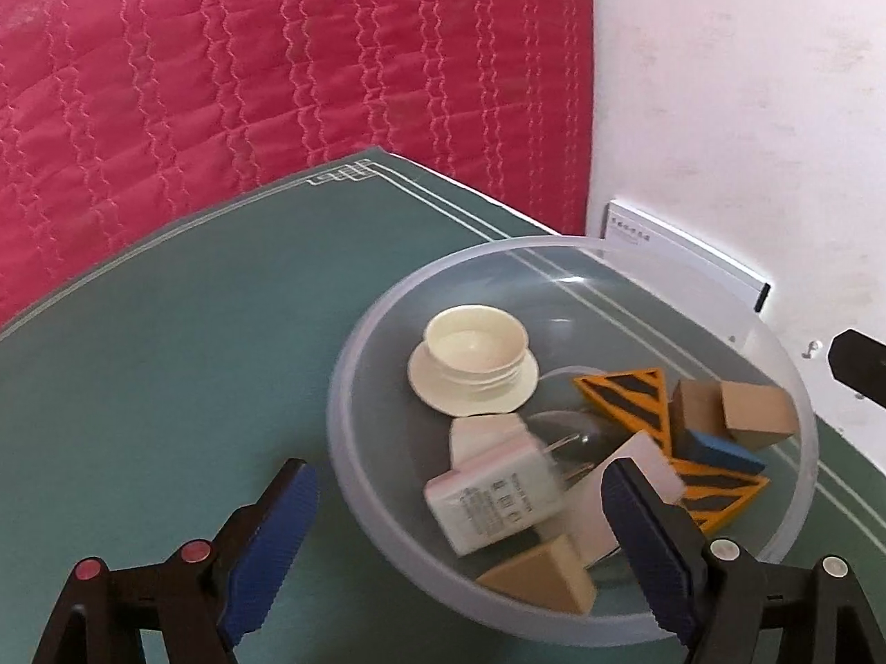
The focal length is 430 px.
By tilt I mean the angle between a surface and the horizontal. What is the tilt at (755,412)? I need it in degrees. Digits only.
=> 6
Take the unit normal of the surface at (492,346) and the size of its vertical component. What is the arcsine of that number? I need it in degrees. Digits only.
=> 80
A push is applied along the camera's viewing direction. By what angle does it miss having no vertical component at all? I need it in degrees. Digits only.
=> 42
